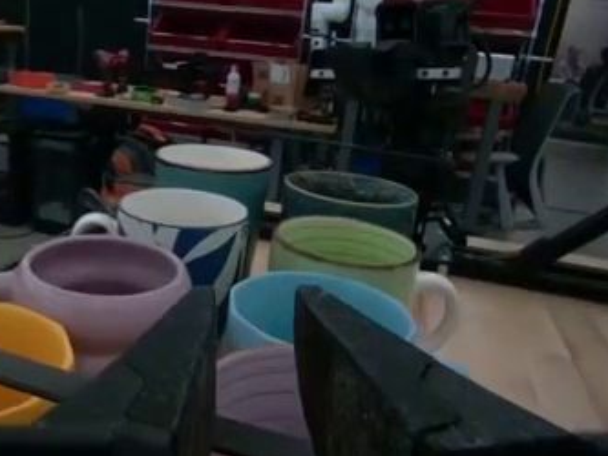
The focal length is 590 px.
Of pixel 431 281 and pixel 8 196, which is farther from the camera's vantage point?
pixel 8 196

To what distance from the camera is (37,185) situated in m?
2.981

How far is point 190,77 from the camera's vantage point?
3.507 meters

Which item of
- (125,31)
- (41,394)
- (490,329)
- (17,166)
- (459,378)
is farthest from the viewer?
(125,31)

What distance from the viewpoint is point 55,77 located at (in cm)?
341.2

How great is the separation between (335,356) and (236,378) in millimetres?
144

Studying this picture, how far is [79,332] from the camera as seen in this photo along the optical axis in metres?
0.235

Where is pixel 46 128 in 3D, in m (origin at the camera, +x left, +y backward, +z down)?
(1.384, -2.997, -0.536)

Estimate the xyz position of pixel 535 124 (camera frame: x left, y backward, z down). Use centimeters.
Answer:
(-115.5, -320.2, -52.7)

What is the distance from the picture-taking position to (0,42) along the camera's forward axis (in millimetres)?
3968

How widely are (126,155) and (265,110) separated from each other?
85.1cm

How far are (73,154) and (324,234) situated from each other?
2808 mm

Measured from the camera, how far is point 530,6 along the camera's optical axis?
11.394ft

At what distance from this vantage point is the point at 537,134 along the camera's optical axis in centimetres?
319.8

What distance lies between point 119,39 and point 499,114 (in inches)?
104.20

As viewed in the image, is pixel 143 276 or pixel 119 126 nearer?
pixel 143 276

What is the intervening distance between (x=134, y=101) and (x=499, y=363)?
282.0 cm

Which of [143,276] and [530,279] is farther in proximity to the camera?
[530,279]

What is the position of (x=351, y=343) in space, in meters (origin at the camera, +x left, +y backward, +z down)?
(-0.006, -0.082, 0.016)

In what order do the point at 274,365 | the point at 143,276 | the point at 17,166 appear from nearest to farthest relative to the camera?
1. the point at 274,365
2. the point at 143,276
3. the point at 17,166

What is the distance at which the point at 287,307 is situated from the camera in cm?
31.3

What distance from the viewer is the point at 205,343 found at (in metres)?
0.080
